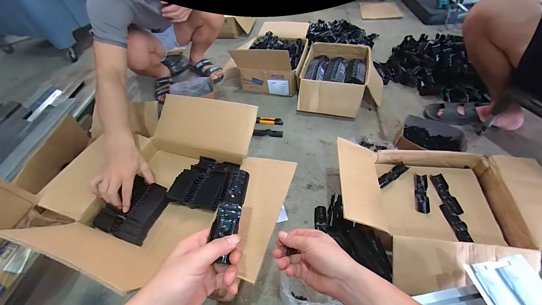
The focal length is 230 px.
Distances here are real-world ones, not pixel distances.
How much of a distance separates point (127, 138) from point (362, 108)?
0.948m

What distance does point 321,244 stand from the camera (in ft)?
1.112

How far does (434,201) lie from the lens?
2.202 ft

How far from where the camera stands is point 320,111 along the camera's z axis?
1.036 m

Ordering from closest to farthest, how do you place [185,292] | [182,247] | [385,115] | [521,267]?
[185,292]
[182,247]
[521,267]
[385,115]

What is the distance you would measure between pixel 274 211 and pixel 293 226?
31.4cm

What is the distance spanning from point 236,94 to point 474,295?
3.673 feet

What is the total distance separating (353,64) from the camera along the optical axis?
116.2 centimetres

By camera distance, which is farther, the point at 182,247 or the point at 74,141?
the point at 74,141

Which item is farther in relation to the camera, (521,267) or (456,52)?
(456,52)

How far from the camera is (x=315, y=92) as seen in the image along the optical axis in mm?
1006

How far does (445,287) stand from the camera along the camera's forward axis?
1.790ft

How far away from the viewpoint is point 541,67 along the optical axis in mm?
690

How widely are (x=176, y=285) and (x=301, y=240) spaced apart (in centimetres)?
18.9

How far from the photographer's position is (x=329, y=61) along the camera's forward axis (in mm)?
1192

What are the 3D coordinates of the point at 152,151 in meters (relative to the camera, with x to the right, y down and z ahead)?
(-0.350, -0.004, 0.683)

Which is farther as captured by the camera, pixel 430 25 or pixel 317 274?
pixel 430 25

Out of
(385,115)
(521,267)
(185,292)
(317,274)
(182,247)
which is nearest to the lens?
(185,292)

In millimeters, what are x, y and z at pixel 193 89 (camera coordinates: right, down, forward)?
(-367, -298, 1091)

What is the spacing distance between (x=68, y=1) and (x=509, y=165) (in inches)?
90.35

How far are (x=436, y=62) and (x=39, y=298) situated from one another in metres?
1.783

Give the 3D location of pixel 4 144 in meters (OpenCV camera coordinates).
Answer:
(-1.162, -0.036, 1.009)

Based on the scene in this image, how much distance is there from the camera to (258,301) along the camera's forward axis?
61.7 centimetres
